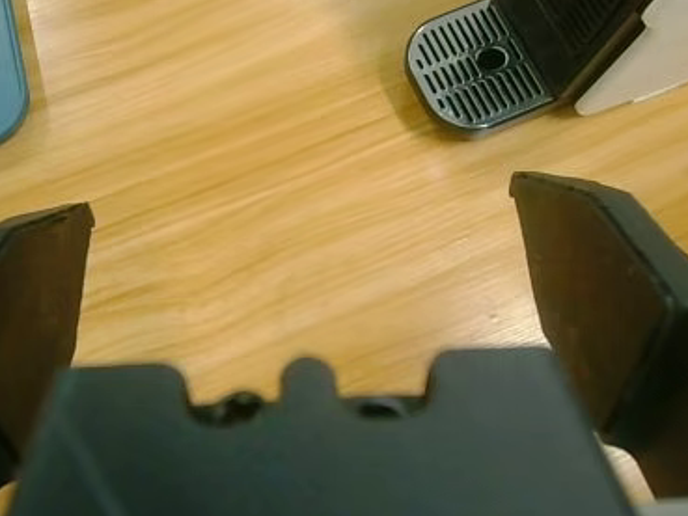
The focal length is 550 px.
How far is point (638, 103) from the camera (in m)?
0.376
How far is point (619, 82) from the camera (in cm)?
33.0
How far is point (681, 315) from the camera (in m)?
0.074
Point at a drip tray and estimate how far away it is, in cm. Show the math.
Location: (470, 69)
Endpoints: (438, 17), (503, 124)
Size in the image = sqrt((503 - 438)^2 + (124 - 17)^2) = 125 px
Physical size: about 8.3 cm
Depth = focal length * physical size / size in the image = 550 * 8.3 / 125 = 36.5 cm
